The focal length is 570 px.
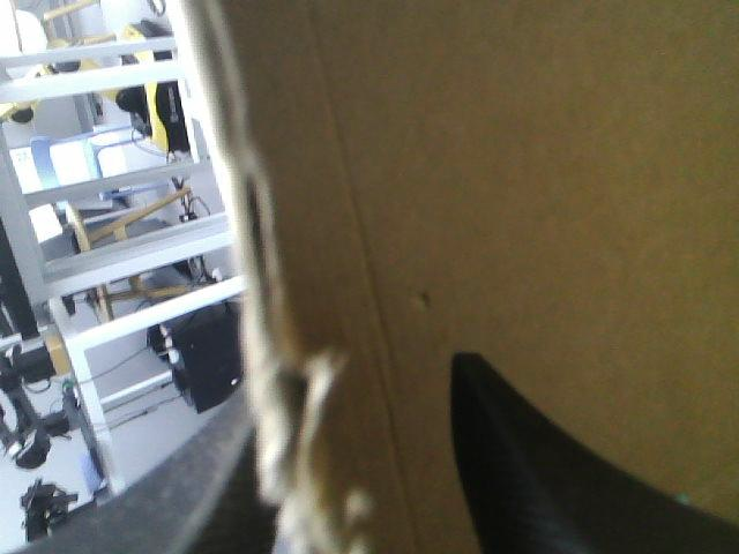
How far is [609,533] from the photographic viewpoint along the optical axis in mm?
60

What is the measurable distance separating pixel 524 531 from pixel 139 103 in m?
3.832

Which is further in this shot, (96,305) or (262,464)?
(96,305)

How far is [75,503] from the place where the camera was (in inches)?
79.06

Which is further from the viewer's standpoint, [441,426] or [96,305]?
[96,305]

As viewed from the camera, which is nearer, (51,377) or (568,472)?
(568,472)

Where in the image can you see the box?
[520,173]

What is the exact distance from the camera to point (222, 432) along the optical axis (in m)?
0.087

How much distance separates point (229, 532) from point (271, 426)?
0.98 inches

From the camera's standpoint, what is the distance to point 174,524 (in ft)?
0.209

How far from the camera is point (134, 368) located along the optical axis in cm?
256.0

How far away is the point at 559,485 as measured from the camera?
0.071 m

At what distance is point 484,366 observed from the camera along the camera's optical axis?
0.356 ft

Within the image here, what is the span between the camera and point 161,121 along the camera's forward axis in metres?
3.366

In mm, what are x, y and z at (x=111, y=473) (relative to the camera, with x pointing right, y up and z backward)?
(-886, -789, -2018)

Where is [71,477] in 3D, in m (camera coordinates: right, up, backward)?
(-1.087, -0.848, -2.137)

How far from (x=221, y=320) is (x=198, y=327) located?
0.309ft

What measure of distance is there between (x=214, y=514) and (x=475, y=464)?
5.0cm
